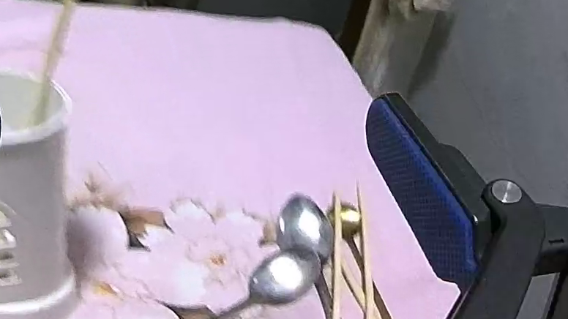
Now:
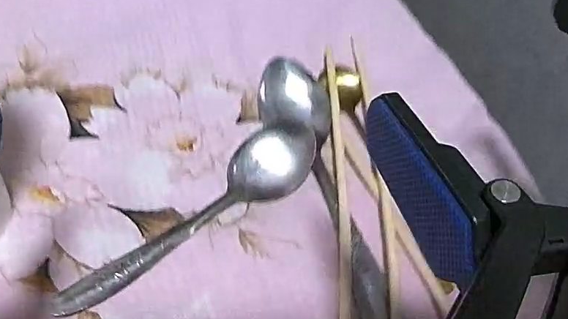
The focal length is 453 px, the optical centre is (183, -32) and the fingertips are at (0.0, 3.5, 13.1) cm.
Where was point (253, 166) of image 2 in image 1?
[269, 279]
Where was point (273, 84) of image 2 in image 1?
[290, 218]
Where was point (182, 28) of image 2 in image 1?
[221, 165]
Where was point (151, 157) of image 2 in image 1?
[190, 267]
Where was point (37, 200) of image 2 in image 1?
[99, 293]
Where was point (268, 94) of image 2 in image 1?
[286, 226]
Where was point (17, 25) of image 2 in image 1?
[82, 150]
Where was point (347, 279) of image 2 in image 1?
out of view
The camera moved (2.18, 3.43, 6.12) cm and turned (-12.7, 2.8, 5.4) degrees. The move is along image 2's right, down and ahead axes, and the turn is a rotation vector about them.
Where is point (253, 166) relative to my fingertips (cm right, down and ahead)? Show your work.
Match in image 1: (269, 279)
Lens distortion: too large to triangulate
Depth ≈ 19.3 cm
Right of the camera ≈ 3.2 cm
Down from the camera ≈ 9.1 cm
Offset = (right, down, depth) − fingertips = (3.2, 9.1, 19.3) − (0.0, 3.5, 13.1) = (3.2, 5.6, 6.2) cm
Between the fingers? no
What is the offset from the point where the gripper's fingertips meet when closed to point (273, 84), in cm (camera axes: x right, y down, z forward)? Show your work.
Match in image 1: (290, 218)
Lens distortion: too large to triangulate
Depth ≈ 22.7 cm
Right of the camera ≈ 4.7 cm
Down from the camera ≈ 6.0 cm
Offset = (right, down, depth) − fingertips = (4.7, 6.0, 22.7) − (0.0, 3.5, 13.1) = (4.7, 2.5, 9.6) cm
Between the fingers? no
